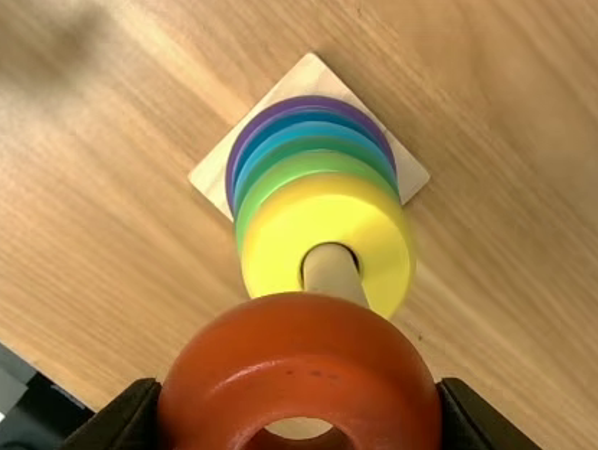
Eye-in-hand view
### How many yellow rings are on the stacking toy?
There is one yellow ring on it.

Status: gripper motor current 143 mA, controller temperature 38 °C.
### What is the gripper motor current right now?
143 mA.

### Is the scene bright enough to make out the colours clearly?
Yes, the scene is brightly lit and the colours are easy to tell apart.

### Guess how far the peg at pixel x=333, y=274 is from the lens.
The depth of the peg at pixel x=333, y=274 is 5.4 inches.

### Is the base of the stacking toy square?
Yes, the toy stands on a square wooden base.

